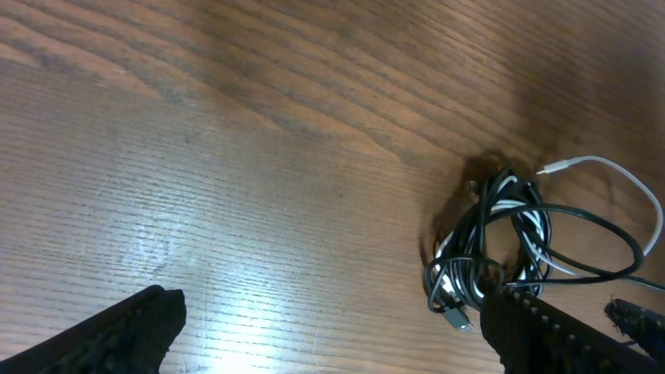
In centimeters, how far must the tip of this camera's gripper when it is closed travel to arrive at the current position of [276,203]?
14.4

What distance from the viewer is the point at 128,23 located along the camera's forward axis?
185 mm

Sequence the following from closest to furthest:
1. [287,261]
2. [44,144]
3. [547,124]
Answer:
1. [44,144]
2. [287,261]
3. [547,124]

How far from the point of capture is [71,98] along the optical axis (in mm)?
186

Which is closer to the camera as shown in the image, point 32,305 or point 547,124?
point 32,305

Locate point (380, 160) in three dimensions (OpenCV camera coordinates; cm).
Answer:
(3.3, -1.9, 24.6)

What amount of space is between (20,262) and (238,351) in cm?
14.9

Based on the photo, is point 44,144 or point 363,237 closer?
point 44,144

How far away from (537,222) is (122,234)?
0.309m

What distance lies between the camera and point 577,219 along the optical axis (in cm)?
31.6

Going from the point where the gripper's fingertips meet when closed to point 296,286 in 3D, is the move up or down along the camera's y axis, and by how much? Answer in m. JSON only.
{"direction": "down", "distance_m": 0.040}

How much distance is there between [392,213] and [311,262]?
0.071m

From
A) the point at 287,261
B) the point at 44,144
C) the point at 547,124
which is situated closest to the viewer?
the point at 44,144

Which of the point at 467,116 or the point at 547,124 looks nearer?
the point at 467,116

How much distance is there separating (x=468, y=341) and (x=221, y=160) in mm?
274

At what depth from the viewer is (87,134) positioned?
0.192 m

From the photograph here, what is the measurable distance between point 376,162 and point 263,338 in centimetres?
15.7

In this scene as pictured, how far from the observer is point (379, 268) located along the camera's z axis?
0.880 feet

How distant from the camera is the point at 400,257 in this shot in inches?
10.66

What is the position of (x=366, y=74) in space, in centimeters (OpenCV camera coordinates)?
(2.1, -7.6, 22.8)

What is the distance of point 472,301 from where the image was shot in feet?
0.840

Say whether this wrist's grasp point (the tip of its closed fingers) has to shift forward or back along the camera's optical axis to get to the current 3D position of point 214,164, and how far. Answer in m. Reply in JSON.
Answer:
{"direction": "forward", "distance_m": 0.120}

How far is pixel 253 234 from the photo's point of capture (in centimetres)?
23.3

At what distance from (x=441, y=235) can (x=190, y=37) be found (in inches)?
8.96

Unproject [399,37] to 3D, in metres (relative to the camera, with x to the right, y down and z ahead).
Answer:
(0.044, -0.101, 0.228)

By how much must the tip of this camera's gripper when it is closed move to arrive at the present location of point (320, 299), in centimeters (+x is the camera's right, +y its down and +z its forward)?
(-1.0, 5.3, 16.5)

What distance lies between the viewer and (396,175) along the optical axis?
252 millimetres
